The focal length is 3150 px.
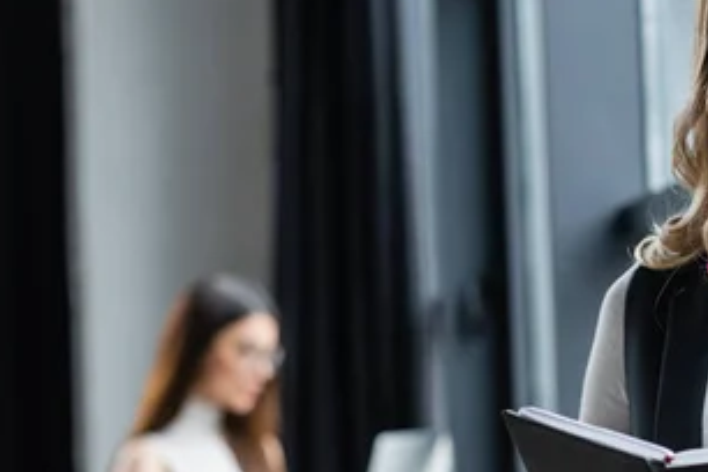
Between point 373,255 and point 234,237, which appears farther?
point 234,237

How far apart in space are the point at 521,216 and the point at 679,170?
16.2 feet

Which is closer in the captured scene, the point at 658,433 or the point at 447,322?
the point at 658,433

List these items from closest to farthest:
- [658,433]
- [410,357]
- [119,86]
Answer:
[658,433]
[410,357]
[119,86]

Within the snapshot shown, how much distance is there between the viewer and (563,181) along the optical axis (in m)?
4.82

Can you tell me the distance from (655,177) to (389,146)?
213 cm

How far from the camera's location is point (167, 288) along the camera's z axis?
9204 millimetres

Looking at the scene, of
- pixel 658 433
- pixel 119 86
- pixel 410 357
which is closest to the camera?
pixel 658 433

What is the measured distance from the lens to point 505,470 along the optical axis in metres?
7.26

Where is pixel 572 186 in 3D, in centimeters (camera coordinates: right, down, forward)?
(33, -8, 481)

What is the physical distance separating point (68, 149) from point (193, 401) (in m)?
2.35

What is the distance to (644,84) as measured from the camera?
5.01 metres

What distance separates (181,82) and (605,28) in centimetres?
449

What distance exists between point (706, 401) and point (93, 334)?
7.13 m

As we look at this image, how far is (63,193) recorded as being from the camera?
928 centimetres

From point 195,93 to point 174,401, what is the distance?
2.38 m

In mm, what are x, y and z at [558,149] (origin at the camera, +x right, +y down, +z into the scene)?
(312, -132, 4803)

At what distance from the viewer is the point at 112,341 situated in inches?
360

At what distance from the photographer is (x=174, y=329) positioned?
7157 millimetres

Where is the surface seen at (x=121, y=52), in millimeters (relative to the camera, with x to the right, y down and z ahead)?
(-676, -535, 9202)

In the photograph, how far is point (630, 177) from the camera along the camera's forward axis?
4800 millimetres

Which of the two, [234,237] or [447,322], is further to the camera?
[234,237]

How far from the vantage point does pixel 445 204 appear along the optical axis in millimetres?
7195
